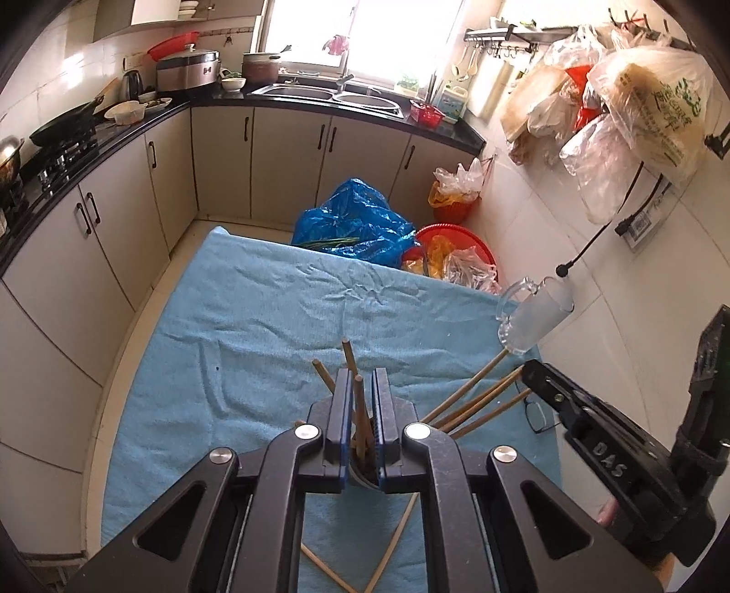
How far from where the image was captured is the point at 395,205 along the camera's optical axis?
4.609ft

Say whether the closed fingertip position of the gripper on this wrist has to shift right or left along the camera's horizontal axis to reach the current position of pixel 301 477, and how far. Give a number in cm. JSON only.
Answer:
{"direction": "left", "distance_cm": 1.7}

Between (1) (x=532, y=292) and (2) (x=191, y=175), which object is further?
(2) (x=191, y=175)

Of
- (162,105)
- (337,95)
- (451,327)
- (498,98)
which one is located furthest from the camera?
(337,95)

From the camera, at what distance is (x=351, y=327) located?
437mm

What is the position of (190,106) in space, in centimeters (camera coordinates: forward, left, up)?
(90.6, 83.6, 95.5)

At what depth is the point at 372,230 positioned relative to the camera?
71.9cm

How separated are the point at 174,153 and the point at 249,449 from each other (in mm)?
1351

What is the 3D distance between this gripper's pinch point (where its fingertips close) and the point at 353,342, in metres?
0.290

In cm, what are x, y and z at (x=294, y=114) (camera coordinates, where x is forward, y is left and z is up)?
(102.2, 30.5, 85.1)

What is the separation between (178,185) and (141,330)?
2.429 ft

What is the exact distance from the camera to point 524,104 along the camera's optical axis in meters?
0.629

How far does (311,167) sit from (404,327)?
1.101 m

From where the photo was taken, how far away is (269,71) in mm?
1088

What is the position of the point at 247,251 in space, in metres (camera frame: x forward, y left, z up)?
(0.474, 0.210, 0.096)

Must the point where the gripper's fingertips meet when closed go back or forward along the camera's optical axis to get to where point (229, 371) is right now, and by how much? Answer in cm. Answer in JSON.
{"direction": "forward", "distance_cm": 21.1}

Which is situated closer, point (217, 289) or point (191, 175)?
point (217, 289)

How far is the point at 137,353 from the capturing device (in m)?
0.931

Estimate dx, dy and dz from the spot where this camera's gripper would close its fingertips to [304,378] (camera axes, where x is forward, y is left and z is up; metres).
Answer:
(0.237, 0.079, -0.066)

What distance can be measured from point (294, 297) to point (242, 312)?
0.089 meters

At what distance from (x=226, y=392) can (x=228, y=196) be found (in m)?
1.396

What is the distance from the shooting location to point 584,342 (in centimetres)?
49.9

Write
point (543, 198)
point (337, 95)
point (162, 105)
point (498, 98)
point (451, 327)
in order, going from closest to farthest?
point (451, 327) < point (543, 198) < point (162, 105) < point (498, 98) < point (337, 95)

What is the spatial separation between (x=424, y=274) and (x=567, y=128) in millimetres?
636

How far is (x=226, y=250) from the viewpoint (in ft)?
1.519

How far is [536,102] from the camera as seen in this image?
0.555m

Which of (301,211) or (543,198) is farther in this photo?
(301,211)
